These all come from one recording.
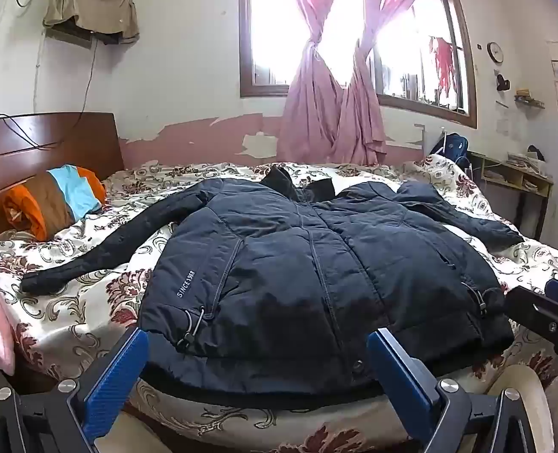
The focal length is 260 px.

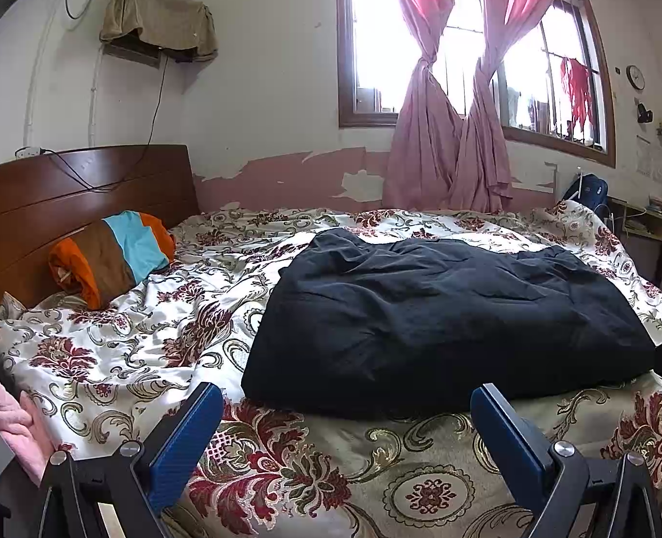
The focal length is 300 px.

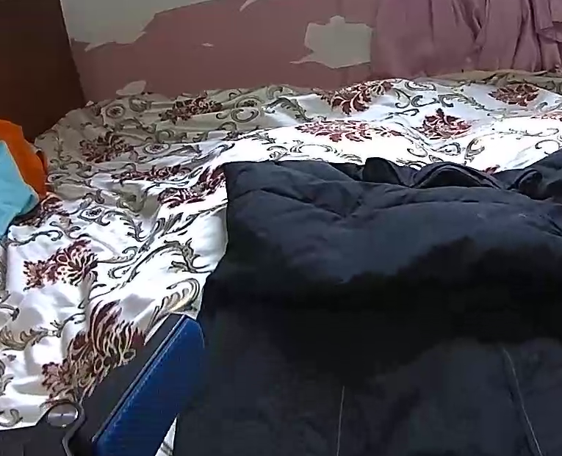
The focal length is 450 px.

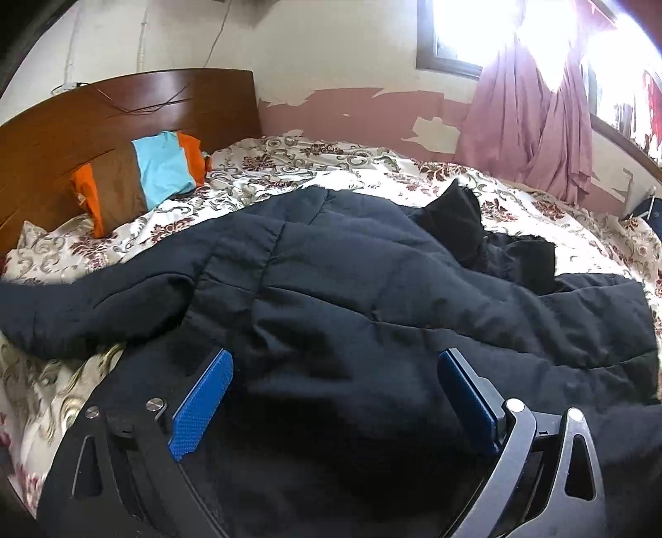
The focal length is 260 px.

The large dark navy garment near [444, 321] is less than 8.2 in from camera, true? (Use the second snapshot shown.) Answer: no
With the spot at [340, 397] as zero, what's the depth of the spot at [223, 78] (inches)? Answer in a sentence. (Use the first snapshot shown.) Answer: The spot at [223, 78] is 52.2 in farther back.
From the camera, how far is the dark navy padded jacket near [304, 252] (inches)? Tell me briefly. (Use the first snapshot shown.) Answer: 9.0 in or so.
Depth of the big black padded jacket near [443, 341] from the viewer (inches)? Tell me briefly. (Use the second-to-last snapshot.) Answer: About 12.3 in from the camera.
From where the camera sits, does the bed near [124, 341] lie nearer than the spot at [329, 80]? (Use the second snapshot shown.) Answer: yes
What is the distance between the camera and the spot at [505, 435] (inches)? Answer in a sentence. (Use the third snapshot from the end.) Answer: I'd estimate 2.8 in.
